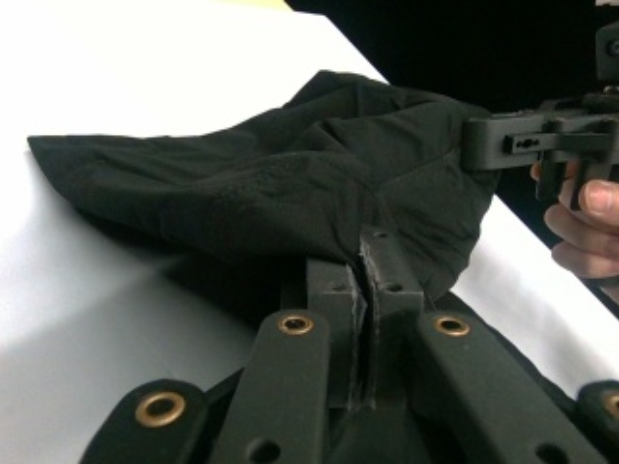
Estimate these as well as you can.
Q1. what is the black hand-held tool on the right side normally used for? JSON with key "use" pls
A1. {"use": "gripping and moving objects"}

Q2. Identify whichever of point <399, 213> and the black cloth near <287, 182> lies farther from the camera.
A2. I think point <399, 213>.

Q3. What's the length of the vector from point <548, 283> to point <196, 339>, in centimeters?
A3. They're about 34.4 centimeters apart.

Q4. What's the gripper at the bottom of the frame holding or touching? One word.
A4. cloth

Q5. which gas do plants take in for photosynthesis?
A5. carbon dioxide

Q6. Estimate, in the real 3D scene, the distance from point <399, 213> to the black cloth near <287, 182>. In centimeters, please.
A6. Just about 6.7 centimeters.

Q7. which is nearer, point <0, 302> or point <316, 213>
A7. Pretty sure it's point <316, 213>.

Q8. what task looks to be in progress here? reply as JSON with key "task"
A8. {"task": "handling a piece of fabric with two grippers, possibly folding or spreading it"}

